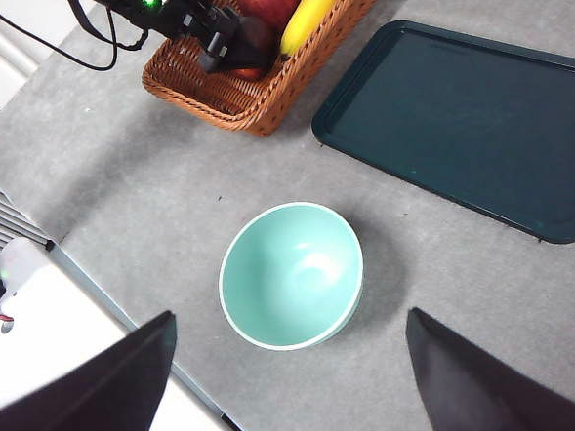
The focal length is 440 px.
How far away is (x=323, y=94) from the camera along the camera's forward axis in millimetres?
483

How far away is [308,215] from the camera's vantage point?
0.376m

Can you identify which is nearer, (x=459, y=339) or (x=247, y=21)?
(x=459, y=339)

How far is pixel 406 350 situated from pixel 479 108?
0.226 m

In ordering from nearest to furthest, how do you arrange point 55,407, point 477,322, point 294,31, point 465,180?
point 55,407 → point 477,322 → point 465,180 → point 294,31

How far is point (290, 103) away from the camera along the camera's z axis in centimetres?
48.1

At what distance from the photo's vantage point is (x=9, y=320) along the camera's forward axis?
501mm

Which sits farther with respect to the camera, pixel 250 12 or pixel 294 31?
pixel 250 12

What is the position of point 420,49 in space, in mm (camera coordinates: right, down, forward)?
(136, -171, 454)

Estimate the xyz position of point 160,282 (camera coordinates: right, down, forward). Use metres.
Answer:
(-0.131, 0.069, 0.455)

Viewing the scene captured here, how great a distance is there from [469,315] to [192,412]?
24.1 cm

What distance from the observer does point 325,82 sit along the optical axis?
0.489 metres

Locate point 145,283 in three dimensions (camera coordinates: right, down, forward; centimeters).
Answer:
(-14.7, 7.1, 46.0)

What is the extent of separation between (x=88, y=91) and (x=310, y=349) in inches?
20.46

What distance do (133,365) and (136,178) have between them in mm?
472

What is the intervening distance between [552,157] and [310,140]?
0.219 m

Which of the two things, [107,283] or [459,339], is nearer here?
[459,339]

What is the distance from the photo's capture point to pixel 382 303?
360 mm

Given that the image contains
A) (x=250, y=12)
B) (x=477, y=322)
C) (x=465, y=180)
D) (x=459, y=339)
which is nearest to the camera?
(x=459, y=339)

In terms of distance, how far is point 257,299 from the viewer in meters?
0.388

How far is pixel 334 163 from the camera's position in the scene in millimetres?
438

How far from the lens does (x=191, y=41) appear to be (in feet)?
1.776

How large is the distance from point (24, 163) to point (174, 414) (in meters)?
0.451
